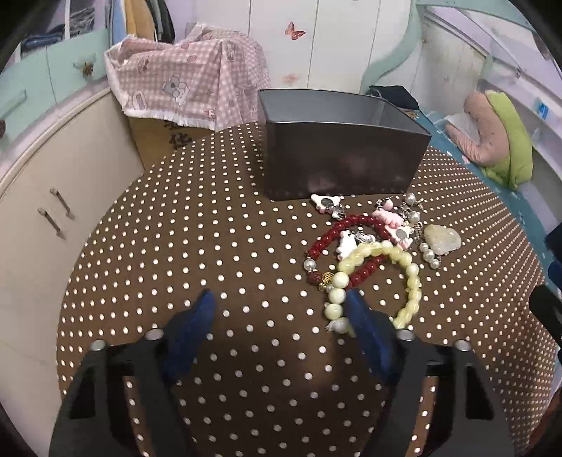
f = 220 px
Work out how far the spot at pixel x=164, y=201 is from the camera's viewpoint. [centimetres] Roughly is fine. Answer in JSON.
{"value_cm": 17}

How much farther than the spot at pixel x=255, y=393 is the spot at pixel x=230, y=230 from the camera in centimetres? Roughly is fine. Answer in JSON.
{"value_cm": 7}

Estimate the real-world distance between the spot at pixel x=319, y=153 and the spot at pixel x=164, y=201. [centimetres] Roughly is fine. Answer in JSON.
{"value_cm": 14}

